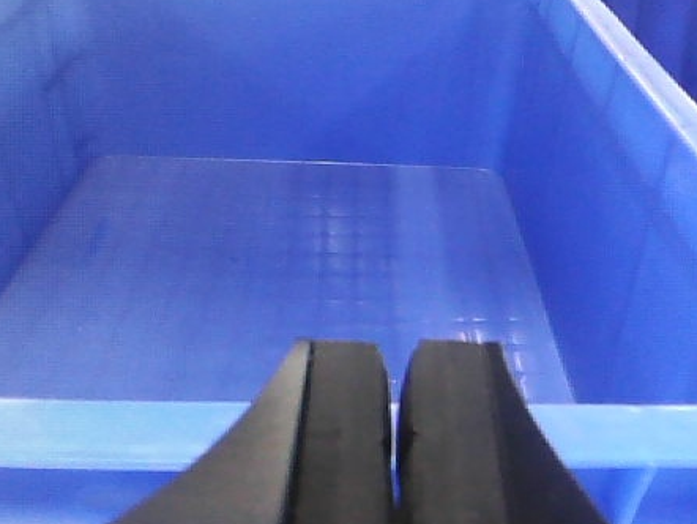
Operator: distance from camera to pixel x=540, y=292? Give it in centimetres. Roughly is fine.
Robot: The depth is 45 centimetres.
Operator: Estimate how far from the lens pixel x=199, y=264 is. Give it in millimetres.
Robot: 464 millimetres or so.
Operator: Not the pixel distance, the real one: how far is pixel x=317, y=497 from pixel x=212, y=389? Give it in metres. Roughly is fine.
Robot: It comes to 0.30 metres.
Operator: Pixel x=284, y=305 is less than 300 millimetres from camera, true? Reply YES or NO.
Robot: NO
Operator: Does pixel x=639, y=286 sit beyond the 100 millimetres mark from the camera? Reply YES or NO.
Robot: YES
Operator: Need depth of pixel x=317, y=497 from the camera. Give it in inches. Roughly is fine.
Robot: Somewhere near 3 inches.
